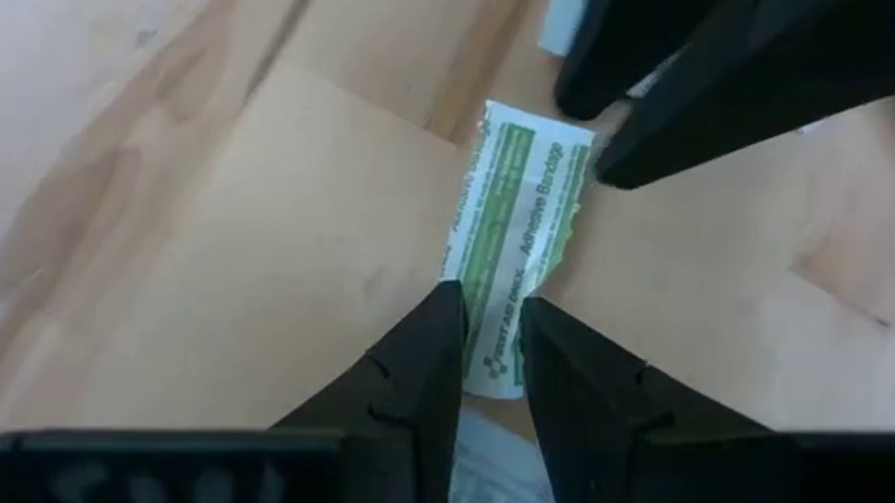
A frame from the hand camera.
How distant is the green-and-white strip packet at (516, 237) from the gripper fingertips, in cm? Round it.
2 centimetres
